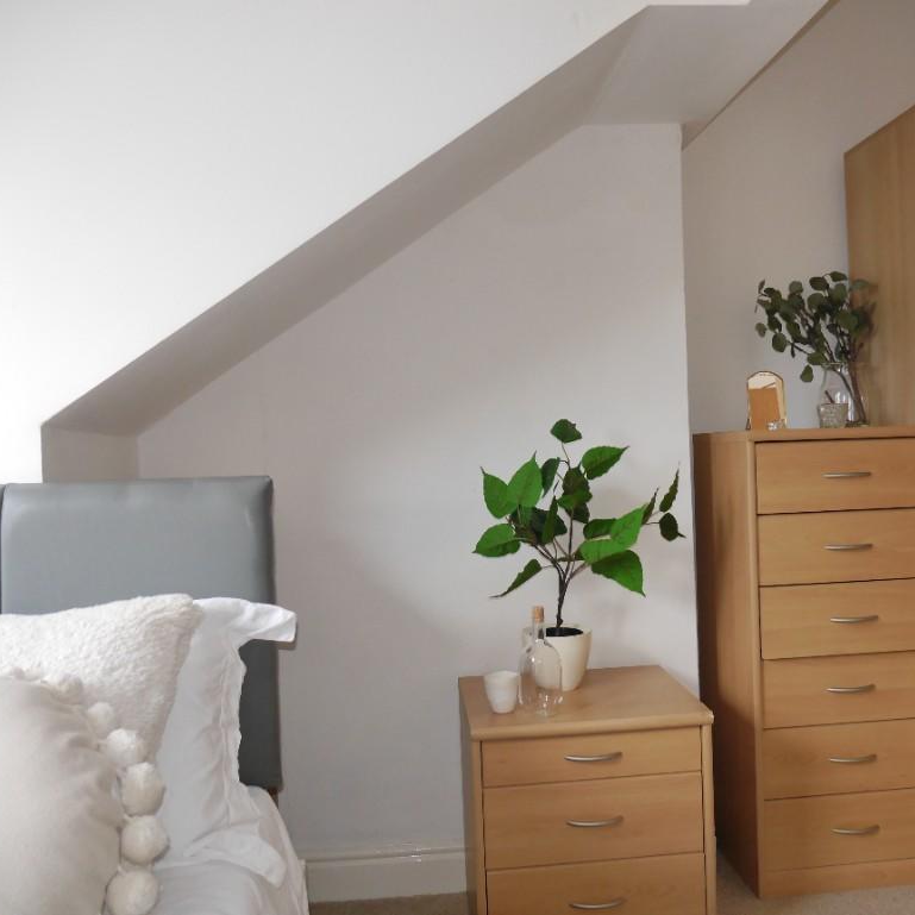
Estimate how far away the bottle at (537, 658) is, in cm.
207.5
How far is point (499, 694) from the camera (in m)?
2.05
